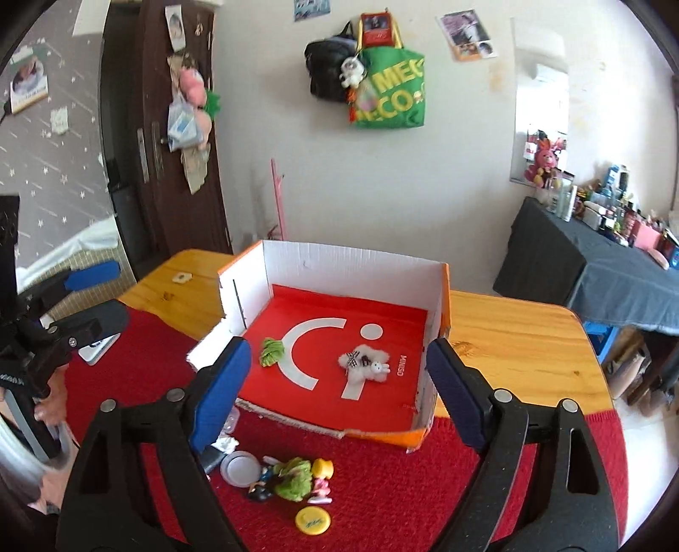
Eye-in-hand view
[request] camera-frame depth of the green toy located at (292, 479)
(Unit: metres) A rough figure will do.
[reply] 0.17 metres.
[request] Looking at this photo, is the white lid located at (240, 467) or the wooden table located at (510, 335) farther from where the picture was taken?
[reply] The farther one is the wooden table.
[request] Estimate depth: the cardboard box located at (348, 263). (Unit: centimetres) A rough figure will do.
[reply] Roughly 38 centimetres from the viewpoint.
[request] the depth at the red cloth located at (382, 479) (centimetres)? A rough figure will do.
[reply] That's 19 centimetres.
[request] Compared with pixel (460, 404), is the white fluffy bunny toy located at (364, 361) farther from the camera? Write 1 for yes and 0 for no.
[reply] 1
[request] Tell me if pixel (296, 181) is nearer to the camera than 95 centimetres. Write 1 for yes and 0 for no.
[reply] 0
